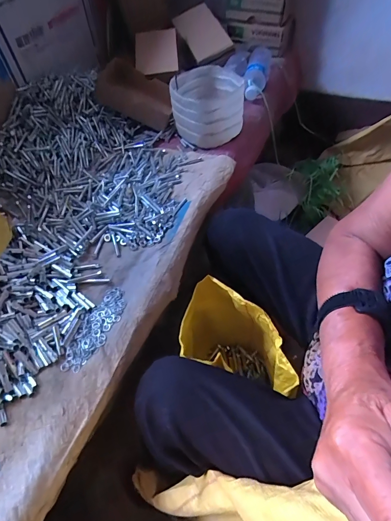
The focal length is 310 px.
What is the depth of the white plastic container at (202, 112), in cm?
74.3
